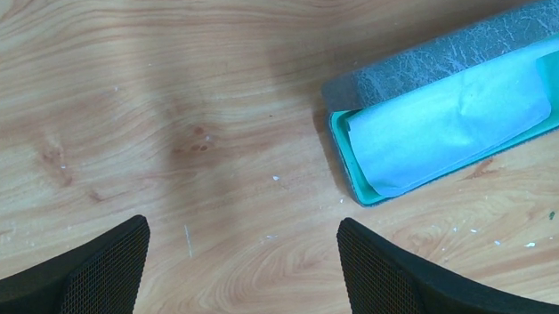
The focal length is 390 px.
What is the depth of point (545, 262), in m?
0.279
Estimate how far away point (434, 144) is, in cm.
25.2
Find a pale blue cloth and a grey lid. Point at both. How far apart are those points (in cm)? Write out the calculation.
Pale blue cloth: pixel (433, 127), depth ≈ 25.0 cm
Grey lid: pixel (528, 24), depth ≈ 16.4 cm
Offset in the image plane ≈ 3.4 cm
Depth offset = 25.0 - 16.4 = 8.6 cm
Straight-line distance = √(offset in the image plane² + depth offset²) = √(3.4² + 8.6²) = 9.2 cm
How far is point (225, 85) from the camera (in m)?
0.240
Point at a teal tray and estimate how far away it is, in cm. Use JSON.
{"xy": [556, 65], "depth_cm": 24.5}
